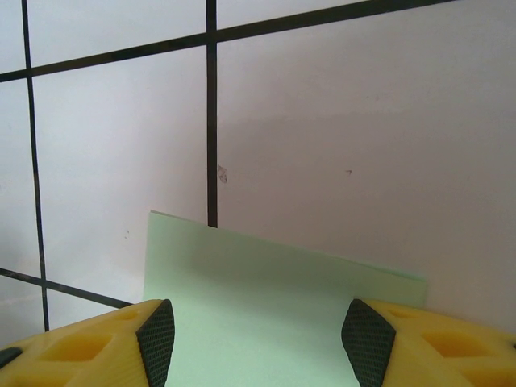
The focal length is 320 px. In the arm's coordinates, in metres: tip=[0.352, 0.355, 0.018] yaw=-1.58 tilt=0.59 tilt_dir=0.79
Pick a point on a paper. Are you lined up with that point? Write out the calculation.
Paper: at (266, 306)
Going straight down, the gripper lands at: (277, 302)
Error right in the picture ≈ -0.004 m
Error up in the picture ≈ -0.002 m
Picture right, in the arm's axes = (cos(yaw), sin(yaw)) = (cos(-1.58), sin(-1.58)) = (-0.009, -1.000)
Picture up, in the arm's axes = (-sin(yaw), cos(yaw)) = (1.000, -0.009)
Move = error right × picture right + error up × picture up = -0.004 × (-0.009, -1.000) + (-0.002) × (1.000, -0.009) = (-0.002, 0.004) m
Target = tip + move = (0.352, 0.355) + (-0.002, 0.004) = (0.350, 0.359) m
Distance to move = √((-0.002)² + 0.004²) = 0.004 m
Lined up (within 0.02 m)? 0.004 < 0.02, so yes
